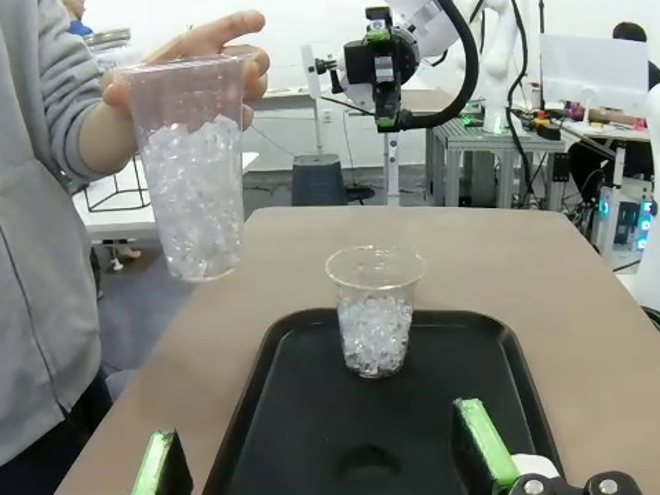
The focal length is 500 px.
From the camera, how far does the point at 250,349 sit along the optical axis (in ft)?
1.711

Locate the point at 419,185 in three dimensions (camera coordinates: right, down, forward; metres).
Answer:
(0.668, -0.464, 3.660)

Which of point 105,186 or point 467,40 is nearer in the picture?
point 467,40

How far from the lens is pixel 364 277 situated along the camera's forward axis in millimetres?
475

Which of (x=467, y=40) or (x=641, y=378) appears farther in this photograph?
(x=467, y=40)

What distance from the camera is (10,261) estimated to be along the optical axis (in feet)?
1.394

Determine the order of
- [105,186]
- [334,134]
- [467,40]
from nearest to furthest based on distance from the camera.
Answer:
[467,40]
[105,186]
[334,134]

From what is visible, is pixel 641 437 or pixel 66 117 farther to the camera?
pixel 66 117

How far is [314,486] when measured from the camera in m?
0.348

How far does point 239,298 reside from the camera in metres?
0.624

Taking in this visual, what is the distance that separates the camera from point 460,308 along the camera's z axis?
583 millimetres

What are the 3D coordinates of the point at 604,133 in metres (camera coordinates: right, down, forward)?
(1.330, -0.566, 2.129)

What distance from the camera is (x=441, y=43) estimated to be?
2.289 ft

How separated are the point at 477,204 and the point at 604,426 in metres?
2.522

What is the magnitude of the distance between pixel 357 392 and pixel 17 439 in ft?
1.199

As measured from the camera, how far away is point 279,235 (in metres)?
0.813

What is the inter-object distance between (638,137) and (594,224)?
657 mm

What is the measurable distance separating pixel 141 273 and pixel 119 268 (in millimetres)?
191

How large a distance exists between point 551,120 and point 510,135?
1.289 ft

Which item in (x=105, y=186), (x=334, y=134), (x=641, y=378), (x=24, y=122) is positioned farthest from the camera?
(x=334, y=134)

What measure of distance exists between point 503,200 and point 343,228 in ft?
5.814

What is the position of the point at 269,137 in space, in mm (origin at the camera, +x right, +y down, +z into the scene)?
(-479, -886, 3909)

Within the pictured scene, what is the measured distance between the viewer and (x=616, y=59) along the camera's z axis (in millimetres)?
1970
